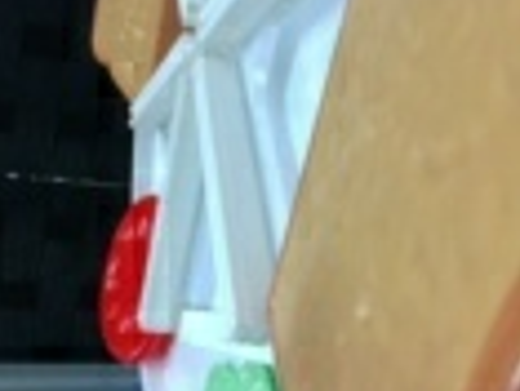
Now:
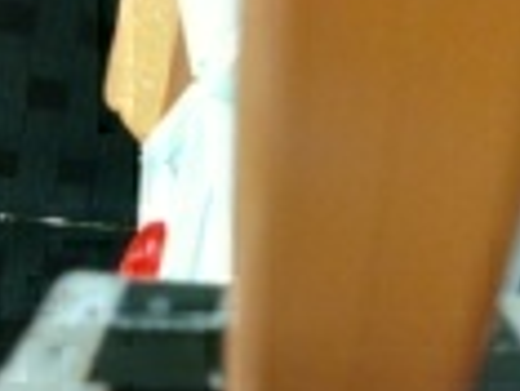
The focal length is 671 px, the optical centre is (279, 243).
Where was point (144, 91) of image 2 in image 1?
[134, 43]
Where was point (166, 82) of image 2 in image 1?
[158, 33]
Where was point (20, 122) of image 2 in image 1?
[14, 73]
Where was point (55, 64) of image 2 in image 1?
[51, 9]
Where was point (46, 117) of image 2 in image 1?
[43, 68]
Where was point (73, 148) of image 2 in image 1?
[73, 102]
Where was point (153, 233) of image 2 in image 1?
[145, 212]
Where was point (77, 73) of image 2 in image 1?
[75, 19]
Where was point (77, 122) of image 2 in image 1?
[77, 73]
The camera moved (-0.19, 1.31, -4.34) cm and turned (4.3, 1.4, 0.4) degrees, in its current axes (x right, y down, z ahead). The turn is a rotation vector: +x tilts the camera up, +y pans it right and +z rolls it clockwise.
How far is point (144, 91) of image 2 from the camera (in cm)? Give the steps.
Same point in image 1: (134, 43)
Lens distortion: small
With the camera's turn undone = (134, 43) rotated by (-4.3, -1.4, -0.4) degrees = (118, 97)
Shift in x = 118 − 144 = -26 px
Pixels from centre = 118 − 279 = -161 px
Depth = (focal length × move right − pixels from centre × move ahead) / shift = (671 × (-0.19) − (-161) × (-4.34)) / (-26) = (-127.49 − 698.74) / (-26) = -826.23 / (-26) = 31.8 cm
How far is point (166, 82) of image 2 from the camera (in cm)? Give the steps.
Same point in image 1: (158, 33)
Lens distortion: small
With the camera's turn undone = (158, 33) rotated by (-4.3, -1.4, -0.4) degrees = (142, 87)
Shift in x = 142 − 166 = -24 px
Pixels from centre = 142 − 279 = -137 px
Depth = (focal length × move right − pixels from centre × move ahead) / shift = (671 × (-0.19) − (-137) × (-4.34)) / (-24) = (-127.49 − 594.58) / (-24) = -722.07 / (-24) = 30.1 cm
